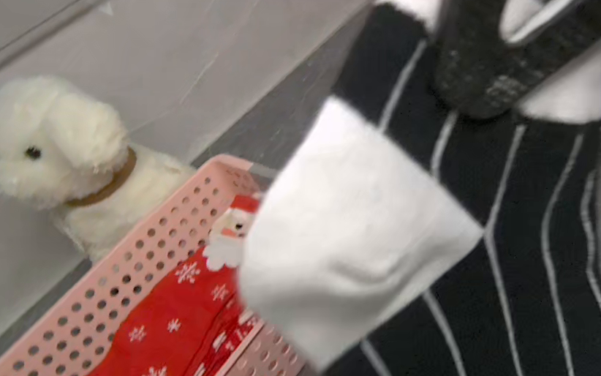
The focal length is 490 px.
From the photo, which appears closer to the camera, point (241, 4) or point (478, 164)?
point (478, 164)

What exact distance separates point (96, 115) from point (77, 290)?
15.3 cm

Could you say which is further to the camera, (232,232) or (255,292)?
(232,232)

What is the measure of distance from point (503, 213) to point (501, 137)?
16 mm

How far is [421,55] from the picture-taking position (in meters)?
0.096

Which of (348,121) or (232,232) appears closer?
(348,121)

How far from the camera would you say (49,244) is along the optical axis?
685 millimetres

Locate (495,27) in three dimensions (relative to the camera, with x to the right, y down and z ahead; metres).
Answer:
(0.037, -0.028, 0.088)

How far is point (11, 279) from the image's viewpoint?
2.191 feet

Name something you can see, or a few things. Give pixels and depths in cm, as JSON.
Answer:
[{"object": "black striped sock", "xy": [508, 286], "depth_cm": 10.8}]

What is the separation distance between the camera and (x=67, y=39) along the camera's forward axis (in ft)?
2.155

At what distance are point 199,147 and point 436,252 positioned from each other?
2.320 feet

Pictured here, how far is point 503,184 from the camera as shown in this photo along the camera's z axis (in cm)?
10.4

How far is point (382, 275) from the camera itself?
0.325 ft

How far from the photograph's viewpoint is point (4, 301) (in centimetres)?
66.7

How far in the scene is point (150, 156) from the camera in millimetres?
555

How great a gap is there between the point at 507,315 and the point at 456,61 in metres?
0.057

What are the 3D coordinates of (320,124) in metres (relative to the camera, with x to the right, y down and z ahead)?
(0.005, -0.012, 0.099)
